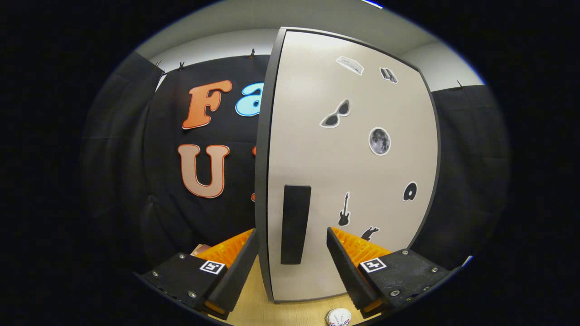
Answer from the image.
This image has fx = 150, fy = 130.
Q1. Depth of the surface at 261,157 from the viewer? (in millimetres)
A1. 165

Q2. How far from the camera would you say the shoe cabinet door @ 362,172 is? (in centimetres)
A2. 18.3

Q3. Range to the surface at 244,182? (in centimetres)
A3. 60.6

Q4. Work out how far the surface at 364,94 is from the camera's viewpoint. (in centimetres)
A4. 17.1

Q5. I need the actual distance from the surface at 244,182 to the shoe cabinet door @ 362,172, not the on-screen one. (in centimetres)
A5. 52.4

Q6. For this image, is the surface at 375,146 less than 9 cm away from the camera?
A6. no

